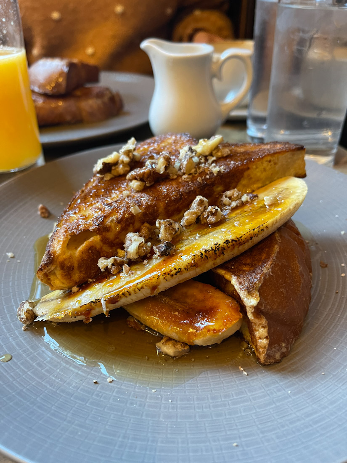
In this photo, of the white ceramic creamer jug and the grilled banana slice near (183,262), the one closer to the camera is the grilled banana slice.
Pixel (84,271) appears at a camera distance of 292 millimeters.
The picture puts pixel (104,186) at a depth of 323 millimeters.
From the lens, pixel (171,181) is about 317 millimeters away.
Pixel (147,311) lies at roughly 287 millimeters from the camera.
